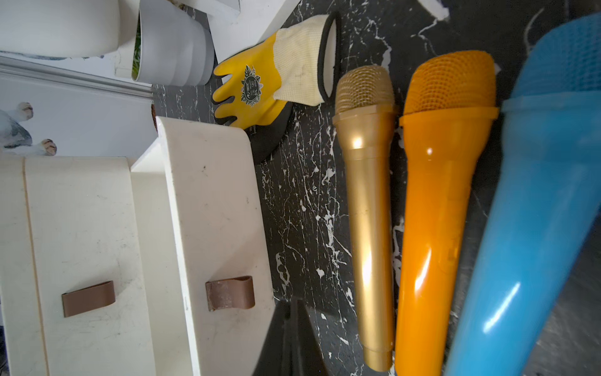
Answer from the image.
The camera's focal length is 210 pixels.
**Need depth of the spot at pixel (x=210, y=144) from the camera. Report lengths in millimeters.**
about 182 mm

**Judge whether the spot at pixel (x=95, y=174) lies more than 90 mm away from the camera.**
yes

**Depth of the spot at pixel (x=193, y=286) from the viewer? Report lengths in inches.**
about 6.0 in

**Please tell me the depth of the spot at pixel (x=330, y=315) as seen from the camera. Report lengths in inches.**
about 9.8 in

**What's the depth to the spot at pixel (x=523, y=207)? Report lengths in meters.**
about 0.104 m

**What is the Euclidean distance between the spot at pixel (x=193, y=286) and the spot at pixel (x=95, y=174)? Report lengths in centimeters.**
about 17.2 cm

